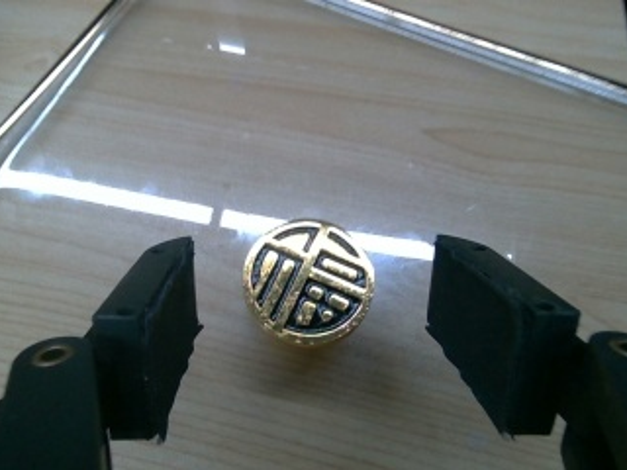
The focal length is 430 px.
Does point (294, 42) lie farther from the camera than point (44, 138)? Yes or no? Yes.
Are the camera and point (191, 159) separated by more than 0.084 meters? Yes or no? Yes.
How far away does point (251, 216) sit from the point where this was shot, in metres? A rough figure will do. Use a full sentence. Point (251, 216) appears at a camera distance of 0.14 meters.
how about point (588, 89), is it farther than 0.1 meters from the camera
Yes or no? Yes.
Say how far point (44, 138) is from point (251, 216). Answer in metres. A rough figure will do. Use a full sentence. Measured point to point, point (44, 138) and point (251, 216) are 0.09 meters apart.
